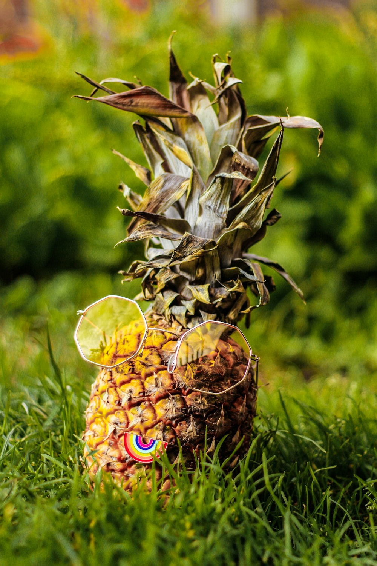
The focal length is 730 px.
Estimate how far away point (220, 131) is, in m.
0.56
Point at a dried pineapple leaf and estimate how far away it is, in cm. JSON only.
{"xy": [190, 122], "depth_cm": 55.4}
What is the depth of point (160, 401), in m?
0.52
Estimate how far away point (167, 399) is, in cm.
52.3
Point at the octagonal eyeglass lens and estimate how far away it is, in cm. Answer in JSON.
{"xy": [213, 357], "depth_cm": 53.1}
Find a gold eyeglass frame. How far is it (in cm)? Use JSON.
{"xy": [175, 354], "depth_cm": 52.4}
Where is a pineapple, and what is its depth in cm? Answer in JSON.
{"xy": [187, 262], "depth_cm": 53.7}
